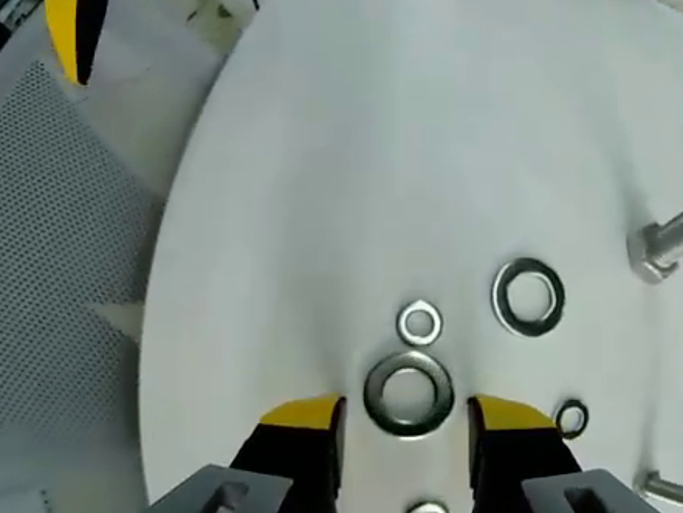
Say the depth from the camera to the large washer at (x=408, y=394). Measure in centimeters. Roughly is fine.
About 12 centimeters
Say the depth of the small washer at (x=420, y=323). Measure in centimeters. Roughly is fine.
About 13 centimeters
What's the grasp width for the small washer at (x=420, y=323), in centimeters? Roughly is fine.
About 2 centimeters
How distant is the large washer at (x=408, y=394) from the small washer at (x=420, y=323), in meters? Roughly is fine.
About 0.03 meters
